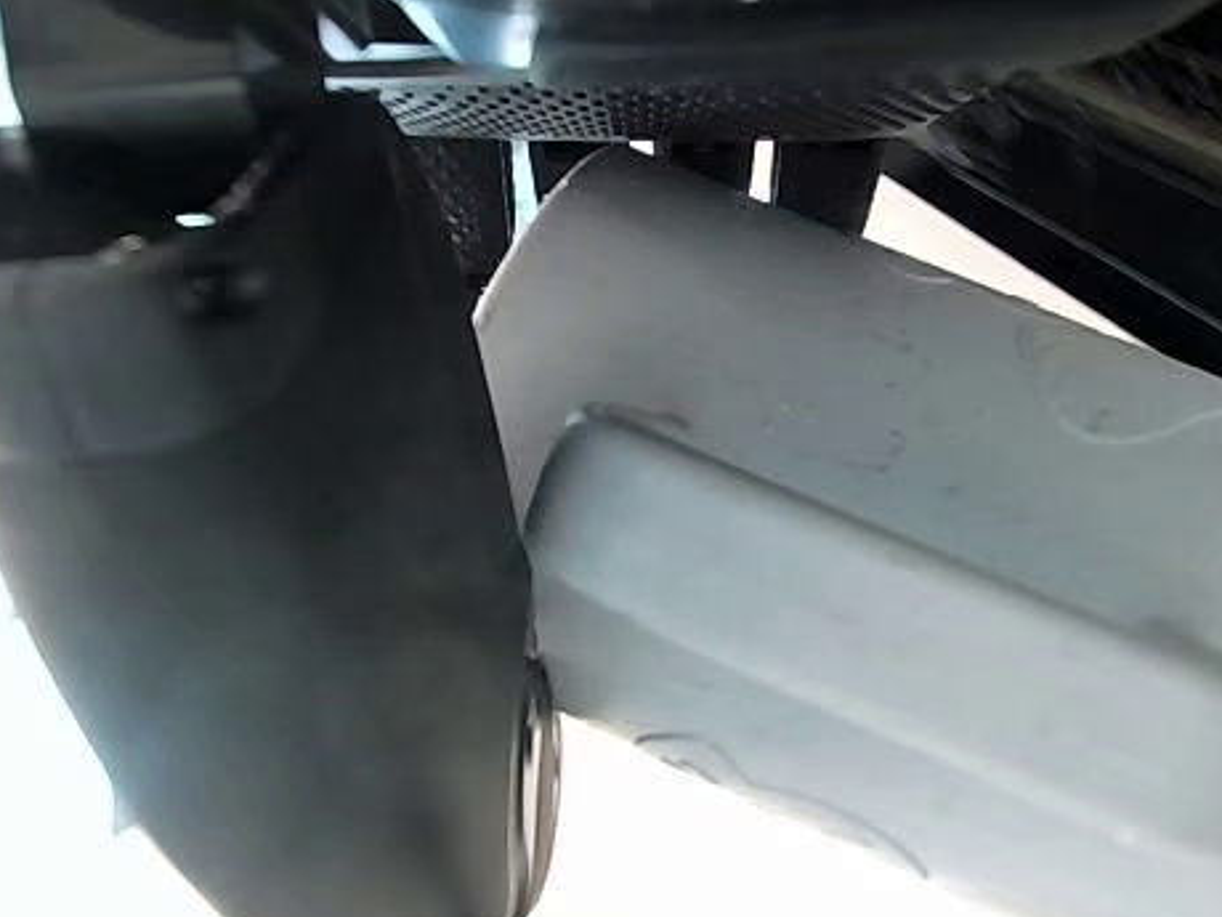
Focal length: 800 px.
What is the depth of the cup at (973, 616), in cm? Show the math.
Real size ≈ 5.7 cm
Edge pixels: (877, 847), (1092, 333)
Size in the image = √((1092 − 877)² + (847 − 333)²) = 557 px
Distance from the camera = focal length × real size ÷ size in the image = 800 × 5.7 ÷ 557 = 8.2 cm
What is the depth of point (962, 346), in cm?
8.7
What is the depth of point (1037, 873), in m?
0.07
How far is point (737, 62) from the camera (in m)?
0.06
